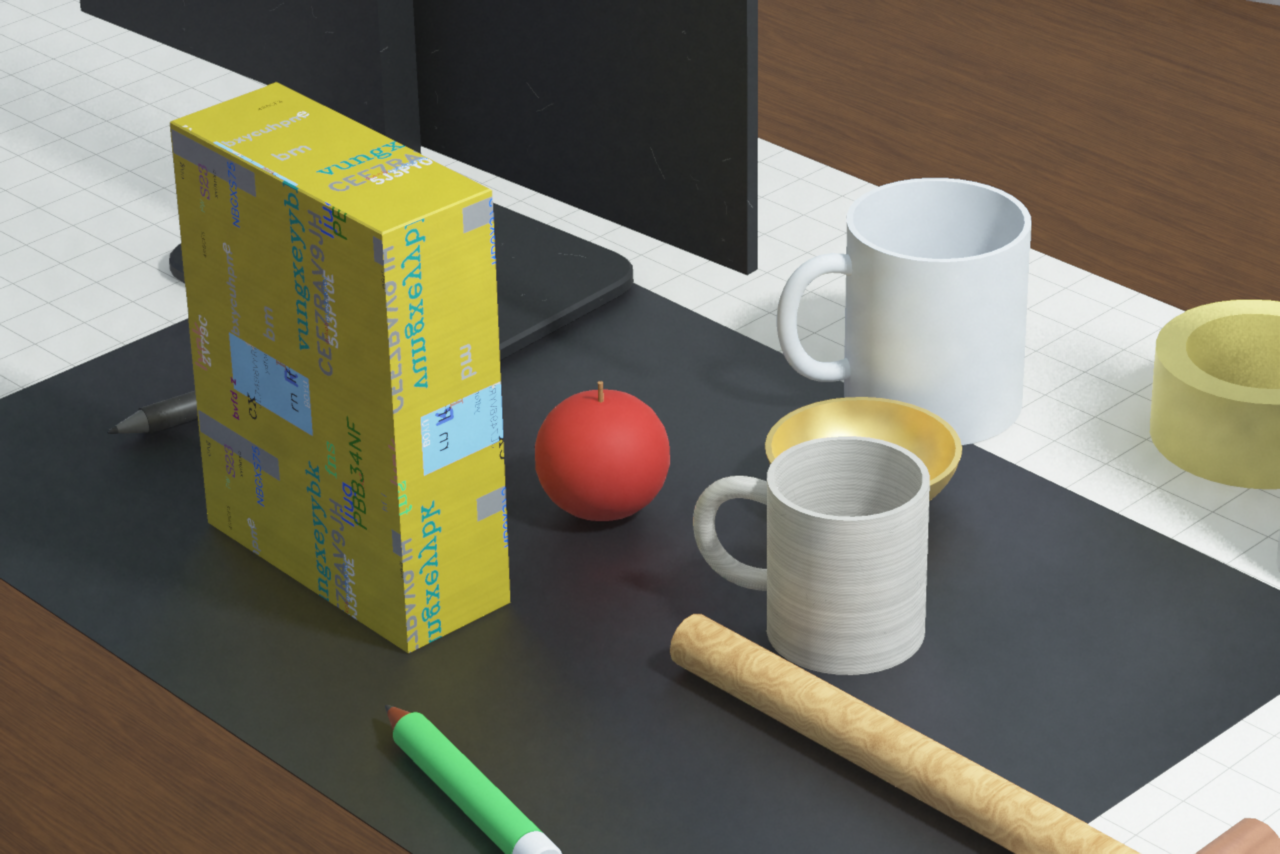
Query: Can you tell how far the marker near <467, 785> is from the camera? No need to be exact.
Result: Approximately 141 cm.
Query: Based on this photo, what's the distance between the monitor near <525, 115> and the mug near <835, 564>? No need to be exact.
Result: Approximately 35 cm.
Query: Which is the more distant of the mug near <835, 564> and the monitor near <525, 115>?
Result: The monitor.
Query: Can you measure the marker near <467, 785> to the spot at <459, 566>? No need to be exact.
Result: Approximately 14 cm.
